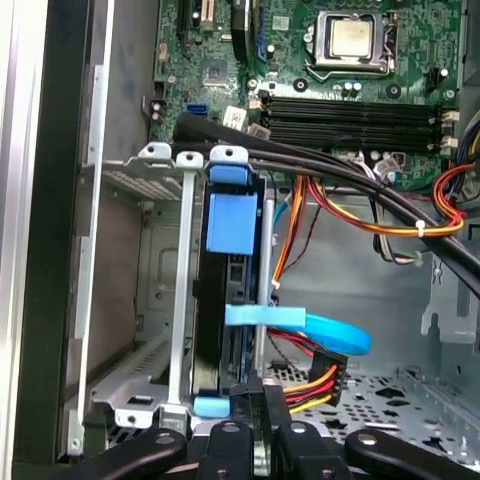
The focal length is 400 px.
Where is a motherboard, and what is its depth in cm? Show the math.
Pixel: (347, 77)
Edge pixels: (154, 84), (457, 96)
Apparent size = √((457 − 154)² + (96 − 84)²) = 303 px
Actual size ≈ 24.2 cm
Depth = focal length × actual size / apparent size = 400 × 24.2 / 303 = 31.9 cm
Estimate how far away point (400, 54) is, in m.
0.316
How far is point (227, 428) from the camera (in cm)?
11.0
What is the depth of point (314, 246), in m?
0.333
